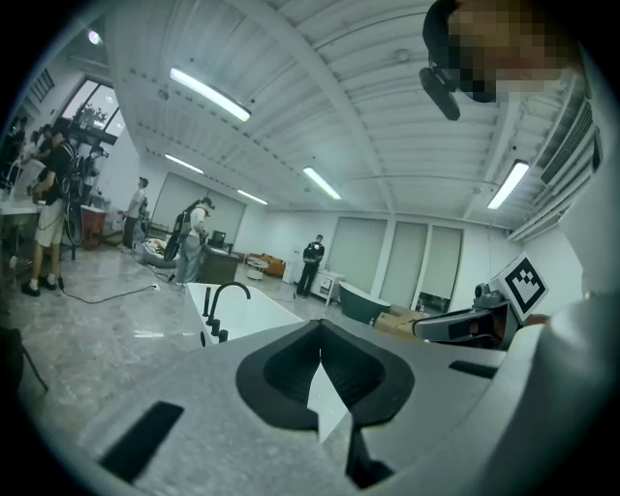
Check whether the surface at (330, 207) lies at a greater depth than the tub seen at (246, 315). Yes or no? Yes
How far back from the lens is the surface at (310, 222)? 505 centimetres
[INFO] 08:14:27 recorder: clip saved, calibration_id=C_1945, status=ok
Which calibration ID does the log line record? The calibration ID is C_1945.
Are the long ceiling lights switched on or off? On
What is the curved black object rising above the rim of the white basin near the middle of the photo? It is a faucet.
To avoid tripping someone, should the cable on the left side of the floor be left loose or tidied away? Tidied
